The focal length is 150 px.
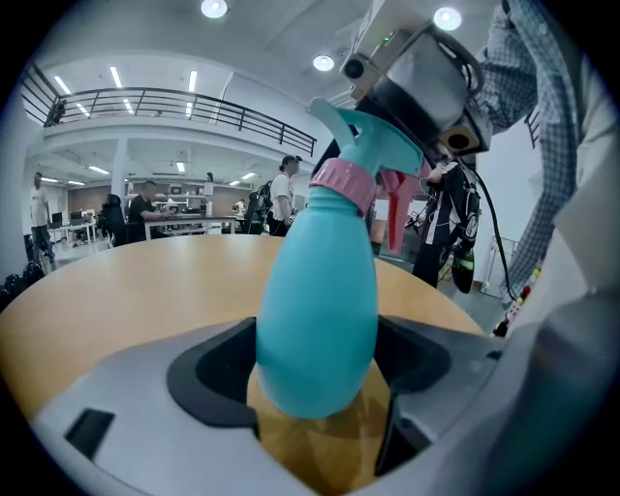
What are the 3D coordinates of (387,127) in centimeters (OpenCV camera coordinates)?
(4.3, -6.7, 6.3)

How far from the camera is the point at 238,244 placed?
19.18 inches

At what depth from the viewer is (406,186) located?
0.319ft

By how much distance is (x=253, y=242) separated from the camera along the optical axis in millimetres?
537

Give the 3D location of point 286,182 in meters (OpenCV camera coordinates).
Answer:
(-0.264, -0.661, 1.419)

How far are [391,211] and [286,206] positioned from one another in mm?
1433

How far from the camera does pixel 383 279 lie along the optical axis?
321mm

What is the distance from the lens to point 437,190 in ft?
2.432

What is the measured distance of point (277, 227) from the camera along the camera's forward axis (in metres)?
1.652

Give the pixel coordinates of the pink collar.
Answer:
[341, 185]

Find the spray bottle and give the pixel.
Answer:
[315, 292]

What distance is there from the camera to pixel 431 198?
2.644ft

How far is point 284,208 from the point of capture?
4.772ft

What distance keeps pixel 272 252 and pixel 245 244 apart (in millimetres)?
130

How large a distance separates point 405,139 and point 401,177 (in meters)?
0.031
